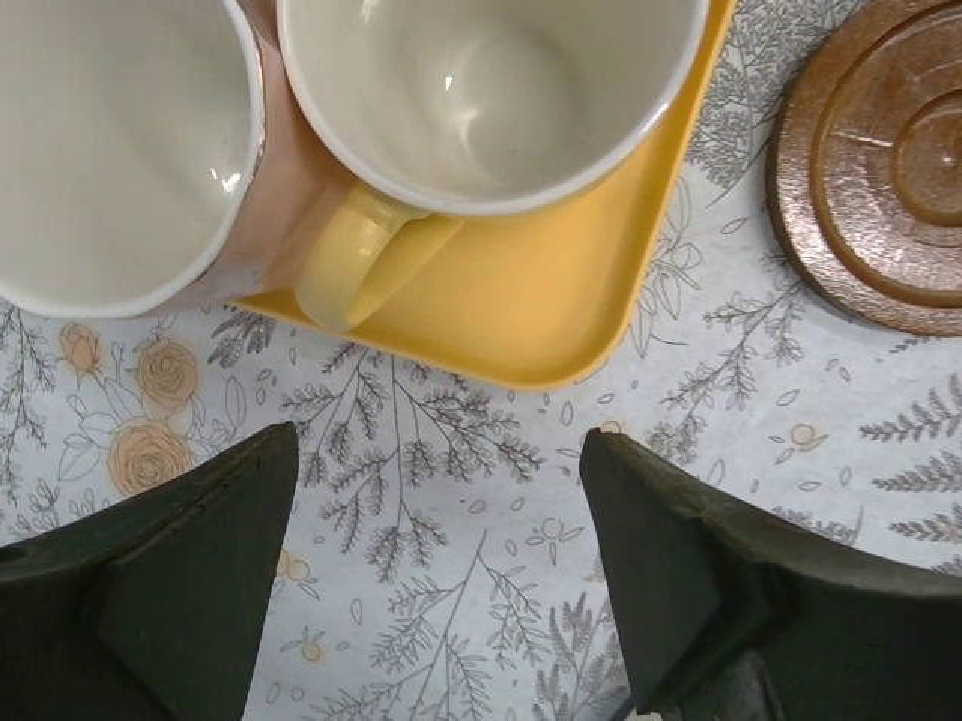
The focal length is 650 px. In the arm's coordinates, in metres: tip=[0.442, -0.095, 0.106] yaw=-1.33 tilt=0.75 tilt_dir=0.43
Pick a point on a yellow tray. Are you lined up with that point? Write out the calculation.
Yellow tray: at (510, 314)
Where the gripper would land if lowered straight down: (486, 385)
Gap right in the image ≈ 0.009 m
Gap up in the image ≈ 0.027 m
Image right, in the arm's axes = (cos(yaw), sin(yaw)) = (cos(-1.33), sin(-1.33)) = (0.238, -0.971)
Image up, in the arm's axes = (-sin(yaw), cos(yaw)) = (0.971, 0.238)
Move = gap right × image right + gap up × image up = 0.009 × (0.238, -0.971) + 0.027 × (0.971, 0.238) = (0.028, -0.002) m
Target = tip + move = (0.442, -0.095) + (0.028, -0.002) = (0.470, -0.097) m
Distance to move = √(0.028² + (-0.002)²) = 0.028 m
Lined up (within 0.02 m)? 0.028 ≥ 0.02, so no
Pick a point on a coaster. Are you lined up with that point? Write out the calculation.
Coaster: at (926, 158)
Where the gripper would land if lowered straight down: (486, 385)
Gap right in the image ≈ 0.136 m
Gap up in the image ≈ 0.077 m
Image right, in the arm's axes = (cos(yaw), sin(yaw)) = (cos(-1.33), sin(-1.33)) = (0.238, -0.971)
Image up, in the arm's axes = (-sin(yaw), cos(yaw)) = (0.971, 0.238)
Move = gap right × image right + gap up × image up = 0.136 × (0.238, -0.971) + 0.077 × (0.971, 0.238) = (0.107, -0.114) m
Target = tip + move = (0.442, -0.095) + (0.107, -0.114) = (0.549, -0.209) m
Distance to move = √(0.107² + (-0.114)²) = 0.156 m
Lined up (within 0.02 m)? 0.156 ≥ 0.02, so no
